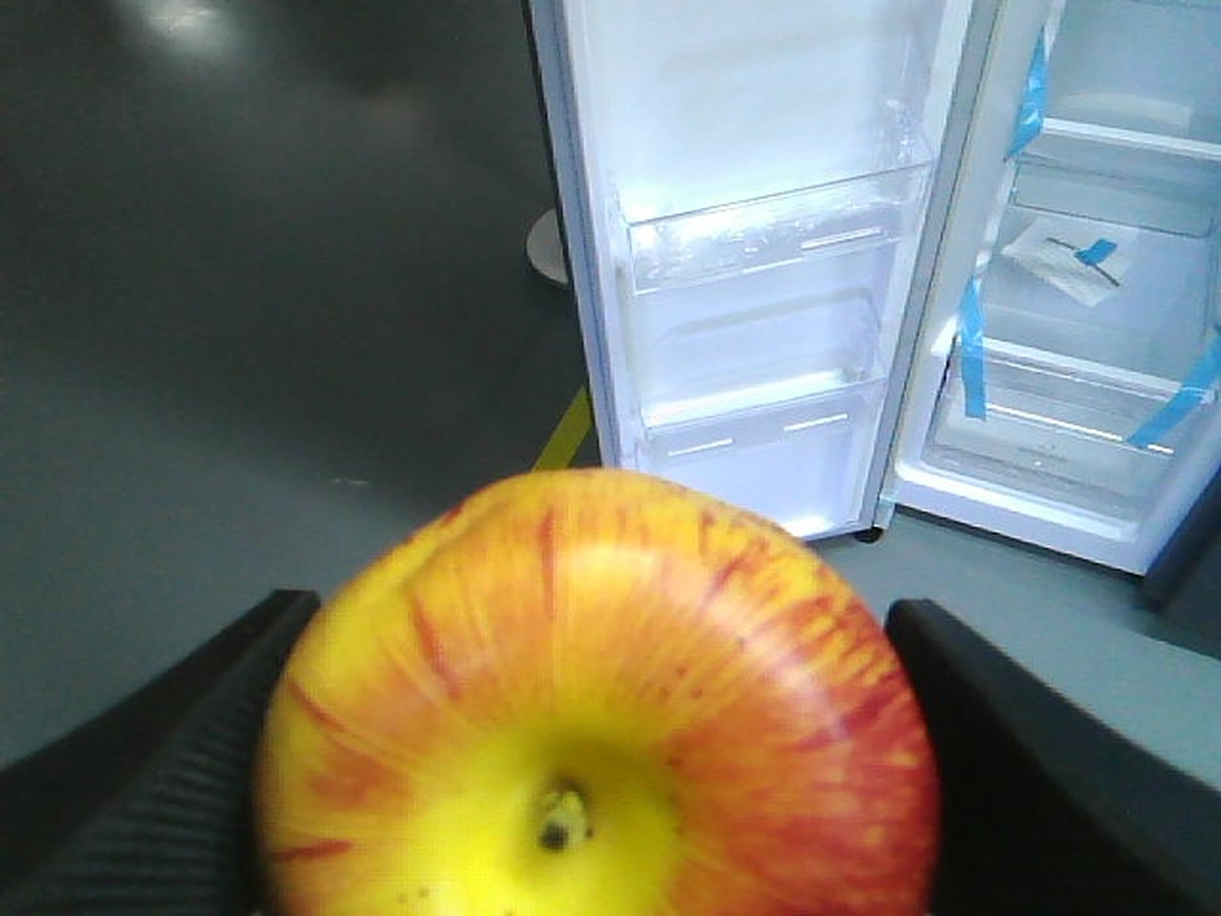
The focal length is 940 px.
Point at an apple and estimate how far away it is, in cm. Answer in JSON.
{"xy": [600, 668], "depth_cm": 8.8}
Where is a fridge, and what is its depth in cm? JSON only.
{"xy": [1088, 287], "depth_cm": 121.3}
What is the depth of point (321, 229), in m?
2.05
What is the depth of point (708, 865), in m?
0.09
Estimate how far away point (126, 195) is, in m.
2.22
